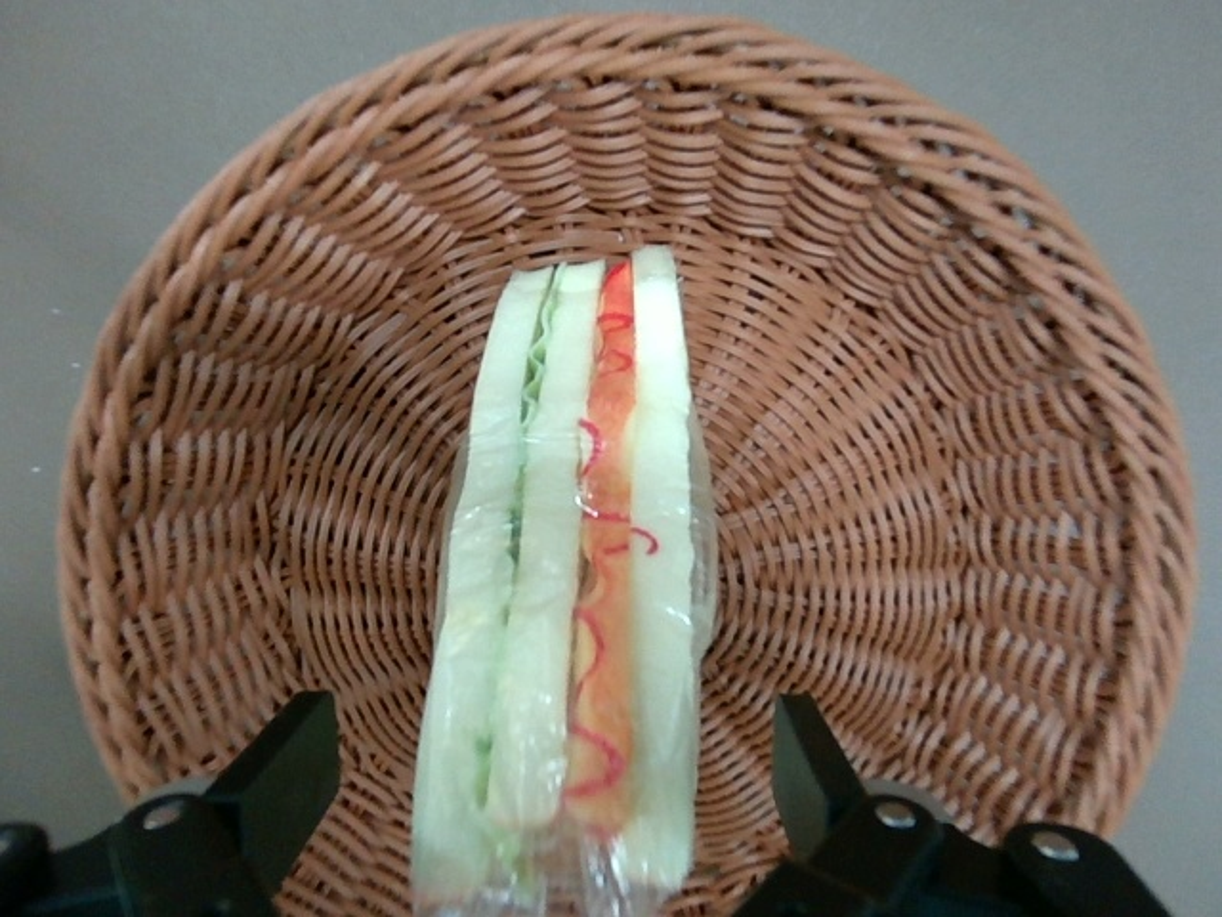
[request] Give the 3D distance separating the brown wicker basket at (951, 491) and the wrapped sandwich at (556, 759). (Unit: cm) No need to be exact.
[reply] 16 cm
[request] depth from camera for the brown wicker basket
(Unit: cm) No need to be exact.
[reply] 23 cm
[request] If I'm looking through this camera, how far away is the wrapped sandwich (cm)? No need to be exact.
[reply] 12 cm
